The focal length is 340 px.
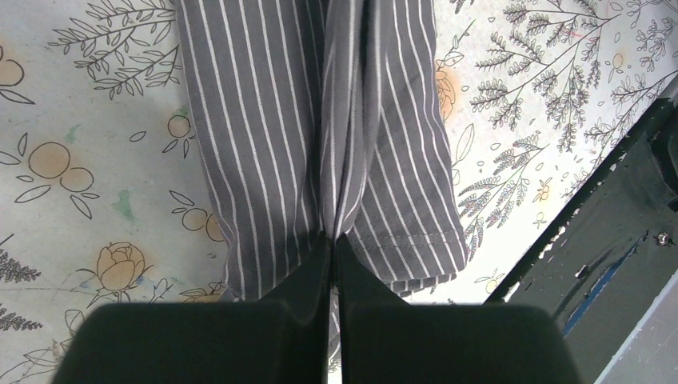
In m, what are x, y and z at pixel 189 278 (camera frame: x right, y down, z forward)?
(-0.062, 0.034, 0.140)

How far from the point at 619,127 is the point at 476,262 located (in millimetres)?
135

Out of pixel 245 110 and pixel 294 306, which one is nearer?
pixel 294 306

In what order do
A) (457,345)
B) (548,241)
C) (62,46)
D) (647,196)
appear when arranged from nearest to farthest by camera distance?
(457,345)
(62,46)
(548,241)
(647,196)

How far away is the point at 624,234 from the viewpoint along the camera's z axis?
0.236 meters

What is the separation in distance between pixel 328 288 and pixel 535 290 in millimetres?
182

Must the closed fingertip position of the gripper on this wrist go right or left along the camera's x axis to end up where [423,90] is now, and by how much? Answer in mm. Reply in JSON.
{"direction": "right", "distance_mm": 40}

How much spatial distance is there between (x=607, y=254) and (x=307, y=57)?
0.238m

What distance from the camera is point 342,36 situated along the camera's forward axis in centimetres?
13.5

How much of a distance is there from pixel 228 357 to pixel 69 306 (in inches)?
5.26

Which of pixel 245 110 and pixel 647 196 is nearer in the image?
pixel 245 110

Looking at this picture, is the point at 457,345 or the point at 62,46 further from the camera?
the point at 62,46

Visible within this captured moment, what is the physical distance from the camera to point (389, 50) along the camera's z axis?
0.148 metres

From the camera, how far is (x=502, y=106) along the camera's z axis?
0.184m

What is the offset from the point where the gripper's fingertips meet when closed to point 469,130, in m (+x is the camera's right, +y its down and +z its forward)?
(0.069, -0.053, 0.029)

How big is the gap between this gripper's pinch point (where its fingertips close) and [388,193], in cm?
3.1

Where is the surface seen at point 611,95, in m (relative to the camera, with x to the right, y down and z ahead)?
(0.170, -0.063, 0.214)

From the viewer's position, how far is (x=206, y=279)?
0.142 metres

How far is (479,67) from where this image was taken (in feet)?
0.574

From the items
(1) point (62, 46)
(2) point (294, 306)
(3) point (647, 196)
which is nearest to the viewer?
(2) point (294, 306)

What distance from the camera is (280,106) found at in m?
0.139

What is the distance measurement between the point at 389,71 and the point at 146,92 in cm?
9.7

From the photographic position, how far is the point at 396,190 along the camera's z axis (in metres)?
0.155

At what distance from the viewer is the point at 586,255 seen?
22.7cm

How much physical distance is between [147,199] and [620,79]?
27.5cm

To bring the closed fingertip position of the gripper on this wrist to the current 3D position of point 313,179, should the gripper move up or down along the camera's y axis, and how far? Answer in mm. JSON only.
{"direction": "up", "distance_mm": 26}

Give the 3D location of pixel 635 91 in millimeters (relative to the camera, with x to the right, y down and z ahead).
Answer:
(192, -68, 221)
